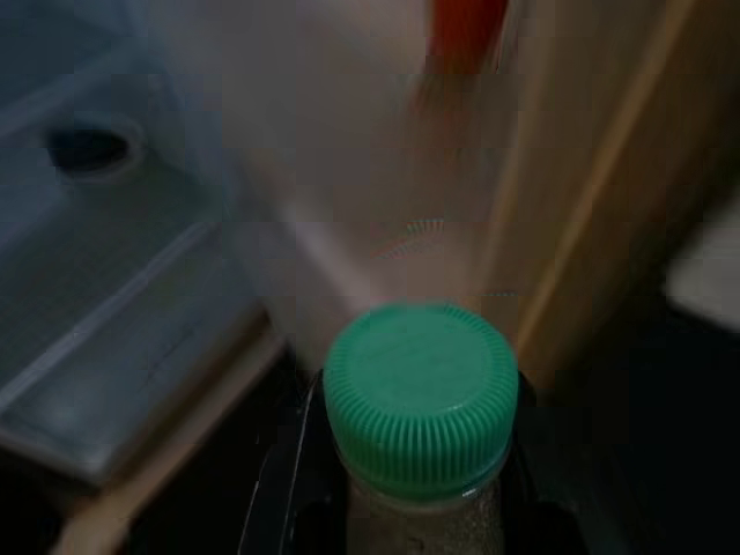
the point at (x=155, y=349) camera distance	71.5 centimetres.
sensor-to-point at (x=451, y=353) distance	7.7 centimetres.
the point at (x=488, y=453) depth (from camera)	7.1 centimetres.
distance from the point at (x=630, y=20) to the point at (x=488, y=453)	9.0 centimetres.
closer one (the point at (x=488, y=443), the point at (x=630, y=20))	The point at (x=488, y=443).
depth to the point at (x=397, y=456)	6.2 centimetres.
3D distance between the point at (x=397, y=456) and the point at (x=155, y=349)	73.8 centimetres.
